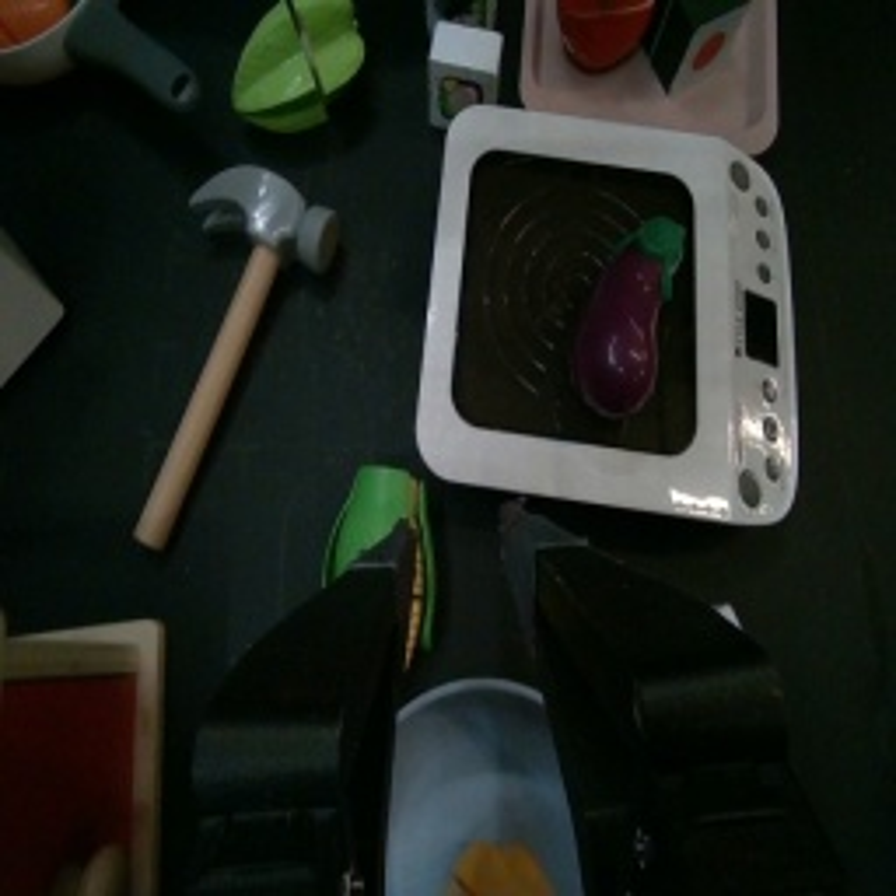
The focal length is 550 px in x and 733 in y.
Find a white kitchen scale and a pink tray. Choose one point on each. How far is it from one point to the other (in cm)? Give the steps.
White kitchen scale: at (533, 208), depth: about 27.7 cm
Pink tray: at (740, 103), depth: about 32.8 cm
Offset across the image: about 14.8 cm
Depth offset = 32.8 - 27.7 = 5.1 cm
Distance = sqrt(offset across the image^2 + depth offset^2) = sqrt(14.8^2 + 5.1^2) = 15.7 cm
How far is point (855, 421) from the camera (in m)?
0.286
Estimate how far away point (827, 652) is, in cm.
26.2
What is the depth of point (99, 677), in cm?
21.8
